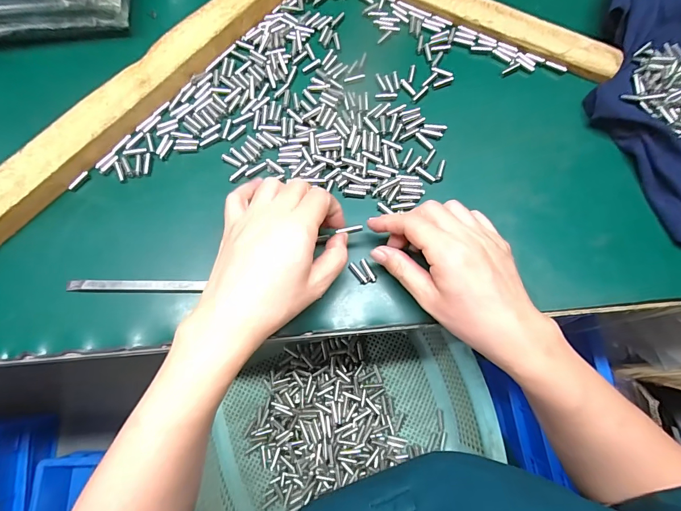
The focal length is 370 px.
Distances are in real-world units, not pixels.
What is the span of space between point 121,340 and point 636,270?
42.5 cm

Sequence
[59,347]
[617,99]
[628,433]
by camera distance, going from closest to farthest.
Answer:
[628,433]
[59,347]
[617,99]

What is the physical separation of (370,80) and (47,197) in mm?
312

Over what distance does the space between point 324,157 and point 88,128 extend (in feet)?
0.682

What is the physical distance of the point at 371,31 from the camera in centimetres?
38.5

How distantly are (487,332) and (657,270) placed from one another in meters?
0.180

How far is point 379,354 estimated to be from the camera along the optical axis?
42.3 centimetres

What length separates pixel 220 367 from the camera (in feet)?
0.754

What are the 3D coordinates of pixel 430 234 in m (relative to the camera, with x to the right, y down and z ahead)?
(0.063, -0.014, 0.259)

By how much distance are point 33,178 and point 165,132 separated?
112 mm

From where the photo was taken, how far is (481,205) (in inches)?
13.30

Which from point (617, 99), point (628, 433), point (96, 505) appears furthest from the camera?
point (617, 99)

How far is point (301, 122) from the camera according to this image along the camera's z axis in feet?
1.161

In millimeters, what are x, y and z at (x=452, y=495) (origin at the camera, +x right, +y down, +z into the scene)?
(67, 144, 222)

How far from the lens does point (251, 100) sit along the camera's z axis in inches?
14.17

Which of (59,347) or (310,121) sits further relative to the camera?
(310,121)

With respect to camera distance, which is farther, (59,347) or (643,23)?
(643,23)

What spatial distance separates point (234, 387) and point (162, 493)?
0.192 meters

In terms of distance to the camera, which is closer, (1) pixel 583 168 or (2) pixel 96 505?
(2) pixel 96 505

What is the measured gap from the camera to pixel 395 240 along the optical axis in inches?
11.87

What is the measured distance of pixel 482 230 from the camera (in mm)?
274

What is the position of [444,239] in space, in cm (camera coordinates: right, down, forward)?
(7.1, -1.1, 25.5)

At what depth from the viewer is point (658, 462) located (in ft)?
0.852
